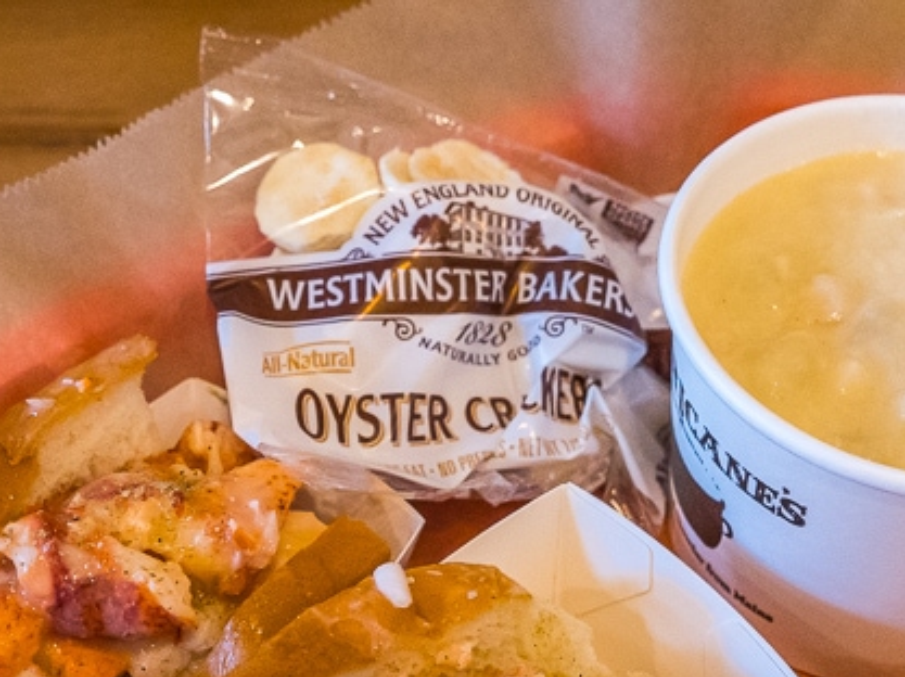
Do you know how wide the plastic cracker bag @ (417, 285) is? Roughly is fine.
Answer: Something like 0.08 m.
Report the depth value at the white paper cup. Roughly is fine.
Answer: Roughly 0.30 m.
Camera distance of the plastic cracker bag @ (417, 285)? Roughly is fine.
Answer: Close to 0.37 m.
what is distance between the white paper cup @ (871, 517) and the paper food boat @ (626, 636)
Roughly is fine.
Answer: Approximately 0.06 m.
